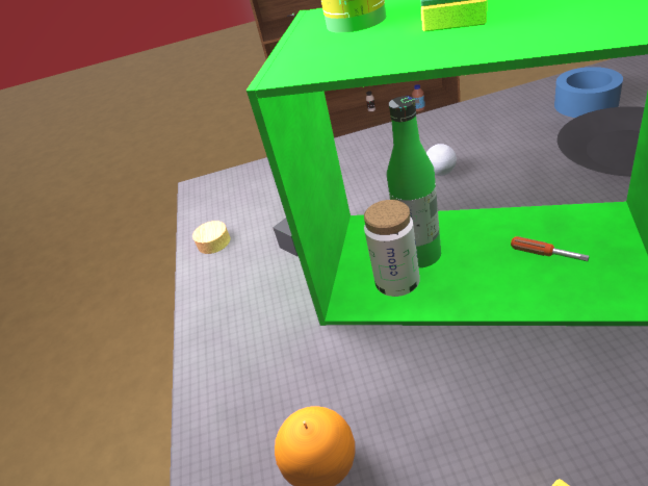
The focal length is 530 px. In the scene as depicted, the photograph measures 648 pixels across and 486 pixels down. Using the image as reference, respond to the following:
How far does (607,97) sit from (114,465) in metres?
1.538

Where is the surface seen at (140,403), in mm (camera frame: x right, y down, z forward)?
(-579, 508, 1675)

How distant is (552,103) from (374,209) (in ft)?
1.881

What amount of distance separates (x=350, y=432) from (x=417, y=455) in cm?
7.8

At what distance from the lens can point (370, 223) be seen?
624mm

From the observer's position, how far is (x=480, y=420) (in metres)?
0.541

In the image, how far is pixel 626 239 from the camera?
2.240ft

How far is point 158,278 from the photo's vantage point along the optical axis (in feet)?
7.071

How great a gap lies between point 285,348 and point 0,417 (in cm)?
154.5

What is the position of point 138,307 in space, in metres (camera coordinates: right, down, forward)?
(-0.710, 0.249, 2.040)

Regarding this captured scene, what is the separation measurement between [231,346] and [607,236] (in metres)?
0.520

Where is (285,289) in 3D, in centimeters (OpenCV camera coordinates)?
(-5.5, 6.8, 75.8)

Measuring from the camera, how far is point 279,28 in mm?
2527

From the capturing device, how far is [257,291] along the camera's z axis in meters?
0.767

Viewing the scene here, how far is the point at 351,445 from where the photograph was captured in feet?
1.639

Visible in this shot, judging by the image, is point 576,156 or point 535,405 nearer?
point 535,405

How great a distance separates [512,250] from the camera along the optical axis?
2.336 feet

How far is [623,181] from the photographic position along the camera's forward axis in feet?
2.584

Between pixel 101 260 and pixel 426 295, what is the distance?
6.544 ft
